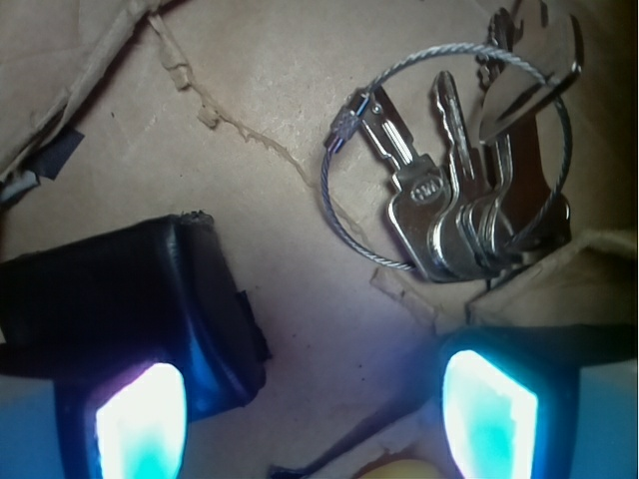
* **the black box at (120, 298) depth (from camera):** 6 cm
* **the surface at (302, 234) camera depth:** 8 cm
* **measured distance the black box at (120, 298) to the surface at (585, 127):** 12 cm
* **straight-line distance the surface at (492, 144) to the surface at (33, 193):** 11 cm
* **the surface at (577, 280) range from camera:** 8 cm
